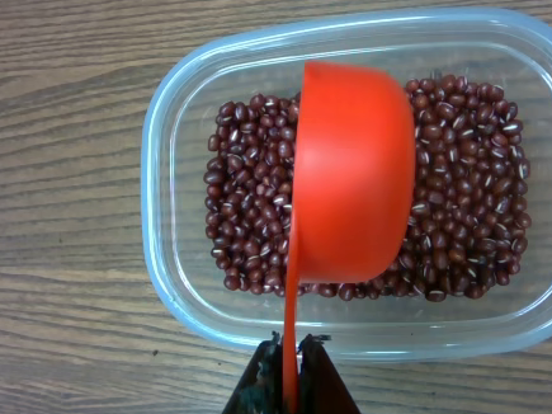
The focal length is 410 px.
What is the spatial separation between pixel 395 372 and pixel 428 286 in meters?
0.063

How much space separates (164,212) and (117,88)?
125mm

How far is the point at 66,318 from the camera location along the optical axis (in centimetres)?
24.9

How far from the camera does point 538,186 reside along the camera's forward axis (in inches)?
7.44

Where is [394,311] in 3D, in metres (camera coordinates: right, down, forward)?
(0.057, 0.050, 0.194)

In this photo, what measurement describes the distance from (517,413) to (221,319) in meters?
0.150

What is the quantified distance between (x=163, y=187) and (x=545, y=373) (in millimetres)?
192

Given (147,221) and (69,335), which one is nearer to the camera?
(147,221)

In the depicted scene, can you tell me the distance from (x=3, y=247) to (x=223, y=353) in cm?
15.4

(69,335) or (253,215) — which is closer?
(253,215)

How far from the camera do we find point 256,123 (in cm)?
18.4

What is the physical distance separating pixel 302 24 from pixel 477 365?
0.568 feet

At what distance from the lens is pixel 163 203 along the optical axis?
0.522 feet

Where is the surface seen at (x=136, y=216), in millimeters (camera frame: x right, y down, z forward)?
(-79, 5, 241)

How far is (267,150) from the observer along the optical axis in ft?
0.610

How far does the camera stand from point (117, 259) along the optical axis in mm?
243

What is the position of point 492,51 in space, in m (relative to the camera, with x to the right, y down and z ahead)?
(0.078, -0.056, 0.144)

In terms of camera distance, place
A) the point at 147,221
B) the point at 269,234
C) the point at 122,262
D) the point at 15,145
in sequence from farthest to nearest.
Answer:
the point at 15,145 > the point at 122,262 > the point at 269,234 > the point at 147,221

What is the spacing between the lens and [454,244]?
0.165 meters

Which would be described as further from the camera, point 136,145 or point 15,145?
point 15,145

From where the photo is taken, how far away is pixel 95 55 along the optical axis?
0.829 feet

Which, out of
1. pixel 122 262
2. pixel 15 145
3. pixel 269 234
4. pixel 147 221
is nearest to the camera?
pixel 147 221

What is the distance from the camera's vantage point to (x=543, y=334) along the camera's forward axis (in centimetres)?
12.2
